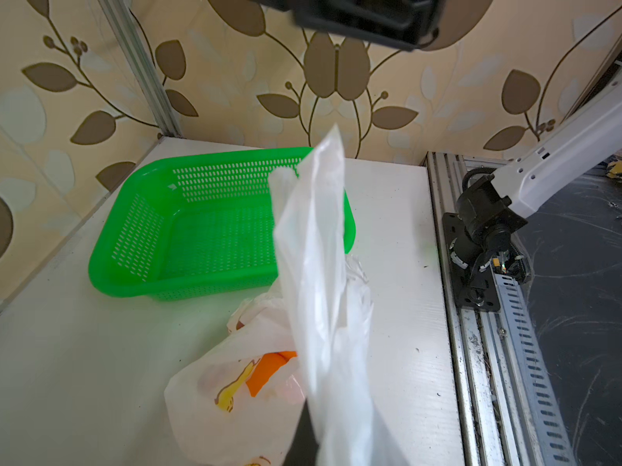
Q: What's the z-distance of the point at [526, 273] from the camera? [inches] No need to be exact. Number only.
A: 17
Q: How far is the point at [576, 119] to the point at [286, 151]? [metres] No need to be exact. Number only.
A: 0.43
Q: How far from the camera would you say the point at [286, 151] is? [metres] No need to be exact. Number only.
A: 0.52
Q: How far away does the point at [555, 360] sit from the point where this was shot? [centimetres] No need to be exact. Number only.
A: 35
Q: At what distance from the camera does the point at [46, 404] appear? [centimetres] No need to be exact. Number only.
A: 37
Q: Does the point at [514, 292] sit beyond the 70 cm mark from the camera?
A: no
